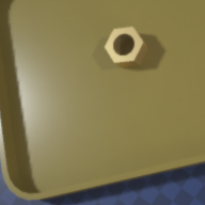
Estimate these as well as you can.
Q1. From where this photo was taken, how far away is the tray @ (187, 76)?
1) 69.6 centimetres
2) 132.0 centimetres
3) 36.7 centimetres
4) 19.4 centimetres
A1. 3)

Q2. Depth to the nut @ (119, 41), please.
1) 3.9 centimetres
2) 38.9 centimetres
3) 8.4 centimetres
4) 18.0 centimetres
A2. 2)

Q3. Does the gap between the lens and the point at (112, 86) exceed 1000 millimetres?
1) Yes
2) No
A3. 2)

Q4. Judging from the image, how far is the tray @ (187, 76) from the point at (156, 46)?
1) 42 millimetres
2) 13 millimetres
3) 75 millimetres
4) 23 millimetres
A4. 1)

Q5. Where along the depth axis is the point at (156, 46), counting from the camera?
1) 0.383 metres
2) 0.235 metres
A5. 1)

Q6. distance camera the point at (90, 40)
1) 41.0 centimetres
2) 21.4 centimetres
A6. 1)

